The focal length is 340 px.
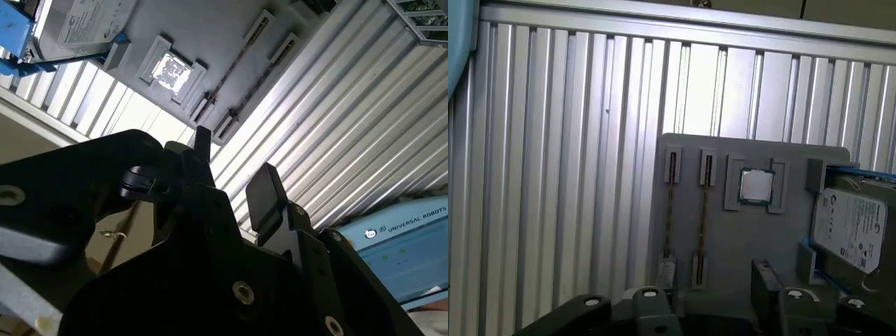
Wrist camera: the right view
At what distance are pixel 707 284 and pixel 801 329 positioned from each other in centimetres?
29.0

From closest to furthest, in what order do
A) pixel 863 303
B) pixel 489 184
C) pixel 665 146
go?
pixel 863 303 < pixel 665 146 < pixel 489 184

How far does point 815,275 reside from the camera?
0.329 meters

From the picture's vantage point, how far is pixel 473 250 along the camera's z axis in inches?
14.71

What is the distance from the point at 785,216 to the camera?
0.358 meters

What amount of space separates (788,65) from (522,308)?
1.294 feet

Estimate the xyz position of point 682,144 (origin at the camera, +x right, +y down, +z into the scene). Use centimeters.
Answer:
(1.1, -2.4, 35.3)

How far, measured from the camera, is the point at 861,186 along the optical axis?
27.2 cm

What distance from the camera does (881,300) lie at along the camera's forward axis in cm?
23.3

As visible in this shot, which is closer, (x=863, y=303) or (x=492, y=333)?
(x=863, y=303)

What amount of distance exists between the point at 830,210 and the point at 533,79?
32.9 cm

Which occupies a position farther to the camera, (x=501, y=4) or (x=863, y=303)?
(x=501, y=4)

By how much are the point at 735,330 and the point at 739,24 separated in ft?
1.014

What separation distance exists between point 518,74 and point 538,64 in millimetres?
23

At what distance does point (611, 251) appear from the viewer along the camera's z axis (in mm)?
373

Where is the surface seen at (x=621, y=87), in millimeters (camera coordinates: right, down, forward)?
(-53, -85, 360)

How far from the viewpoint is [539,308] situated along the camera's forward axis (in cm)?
37.7

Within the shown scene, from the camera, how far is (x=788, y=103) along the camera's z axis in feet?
1.178

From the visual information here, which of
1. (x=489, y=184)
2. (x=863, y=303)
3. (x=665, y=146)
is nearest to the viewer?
(x=863, y=303)

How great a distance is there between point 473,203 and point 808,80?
38.3 centimetres

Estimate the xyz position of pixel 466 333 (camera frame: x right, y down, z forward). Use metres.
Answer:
(-0.230, 0.186, 0.381)

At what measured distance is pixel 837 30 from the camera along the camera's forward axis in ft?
1.146

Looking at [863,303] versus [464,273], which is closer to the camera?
[863,303]
